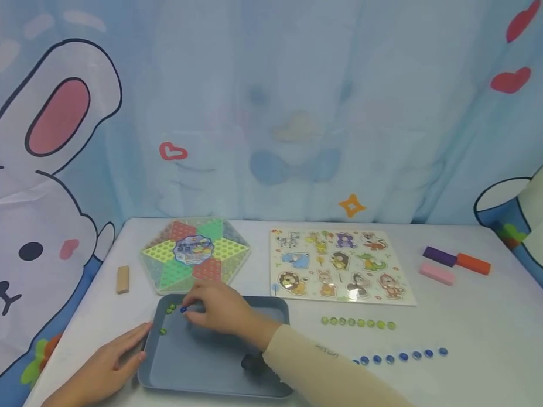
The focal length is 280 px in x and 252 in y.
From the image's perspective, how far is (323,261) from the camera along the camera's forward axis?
71.0 cm

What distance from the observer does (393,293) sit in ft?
2.130

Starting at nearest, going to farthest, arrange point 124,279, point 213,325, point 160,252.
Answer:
1. point 213,325
2. point 124,279
3. point 160,252

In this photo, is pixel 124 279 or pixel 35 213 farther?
pixel 124 279

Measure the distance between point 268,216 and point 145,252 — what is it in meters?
0.355

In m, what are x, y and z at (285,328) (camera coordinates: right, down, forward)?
(0.020, 0.218, 0.451)

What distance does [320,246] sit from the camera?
0.744 metres

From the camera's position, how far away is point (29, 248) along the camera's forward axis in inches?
17.68

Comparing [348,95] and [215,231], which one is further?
[215,231]

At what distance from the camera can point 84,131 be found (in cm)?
51.9

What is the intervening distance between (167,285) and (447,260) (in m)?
0.648

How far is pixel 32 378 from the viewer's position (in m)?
0.463

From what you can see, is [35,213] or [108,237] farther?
[108,237]

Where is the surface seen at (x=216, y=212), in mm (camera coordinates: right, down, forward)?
(-157, 31, 791)

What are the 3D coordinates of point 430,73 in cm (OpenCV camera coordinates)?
(26.8, -24.9, 53.2)

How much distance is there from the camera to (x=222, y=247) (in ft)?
2.345

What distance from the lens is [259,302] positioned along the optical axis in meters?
0.614

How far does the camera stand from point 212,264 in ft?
2.222

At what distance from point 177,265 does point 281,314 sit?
276mm

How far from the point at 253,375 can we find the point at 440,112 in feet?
2.102

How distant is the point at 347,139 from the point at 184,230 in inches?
19.11

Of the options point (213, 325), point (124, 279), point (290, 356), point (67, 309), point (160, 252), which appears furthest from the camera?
point (160, 252)

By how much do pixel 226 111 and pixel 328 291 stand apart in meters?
0.483
